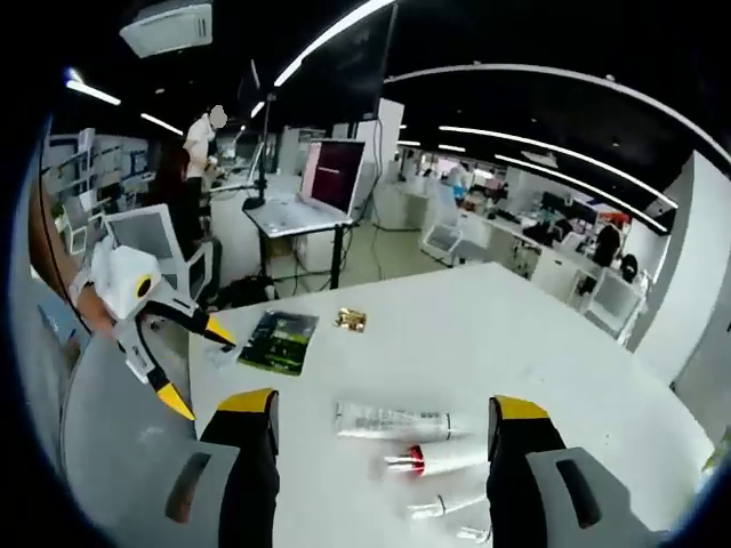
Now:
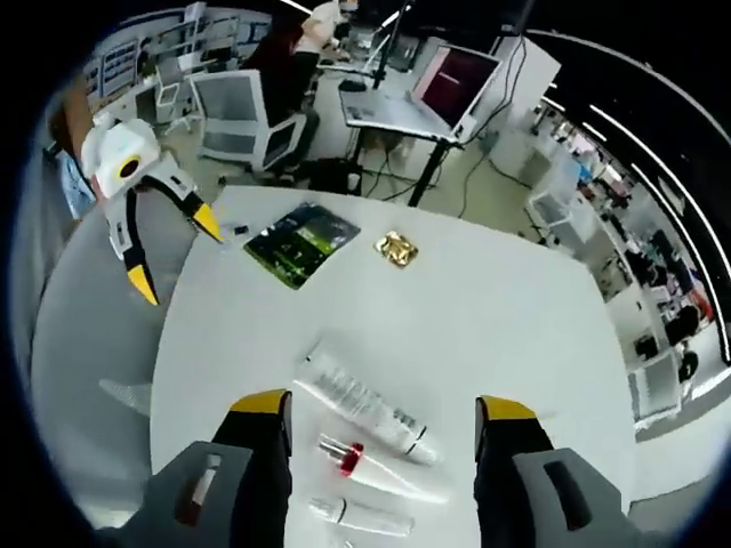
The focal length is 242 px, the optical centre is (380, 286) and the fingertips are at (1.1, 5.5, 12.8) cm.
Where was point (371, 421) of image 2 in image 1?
[409, 429]
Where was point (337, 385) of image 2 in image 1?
[371, 419]
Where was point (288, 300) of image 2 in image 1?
[298, 385]
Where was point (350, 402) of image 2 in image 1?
[386, 425]
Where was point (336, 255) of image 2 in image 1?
[312, 341]
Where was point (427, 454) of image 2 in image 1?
[463, 429]
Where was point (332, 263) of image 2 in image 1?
[313, 347]
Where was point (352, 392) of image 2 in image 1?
[383, 418]
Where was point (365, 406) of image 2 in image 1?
[398, 423]
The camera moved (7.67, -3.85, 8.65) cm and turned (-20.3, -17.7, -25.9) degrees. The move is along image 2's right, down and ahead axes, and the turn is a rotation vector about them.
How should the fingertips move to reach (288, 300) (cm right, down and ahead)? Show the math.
Match in image 1: (298, 385)
Lens distortion: too large to triangulate
Estimated depth ≈ 29.4 cm
Right of the camera ≈ -11.8 cm
Down from the camera ≈ 1.8 cm
From the fingertips = (right, down, depth) - fingertips = (-11.8, 1.8, 29.4) - (1.1, 5.5, 12.8) = (-12.9, -3.7, 16.6) cm
Between the fingers? no
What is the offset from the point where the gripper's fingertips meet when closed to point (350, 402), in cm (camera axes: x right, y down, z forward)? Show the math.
Match in image 1: (386, 425)
Lens distortion: significant, but it mostly cancels in the depth
With the camera's turn undone = (386, 425) rotated by (20.3, 17.7, 25.9) degrees = (418, 336)
Parallax in x = 418 - 350 = 68 px
Pixels from centre = 418 - 380 = 38 px
Depth = (focal length * move right - pixels from centre * move ahead) / parallax = (242 * 7.67 - 38 * 8.65) / 68 = (1856.14 - 328.7) / 68 = 1527.44 / 68 = 22.5 cm
Right of the camera ≈ -3.1 cm
Down from the camera ≈ 11.8 cm
From the fingertips = (right, down, depth) - fingertips = (-3.1, 11.8, 22.5) - (1.1, 5.5, 12.8) = (-4.2, 6.3, 9.7) cm
Between the fingers? no
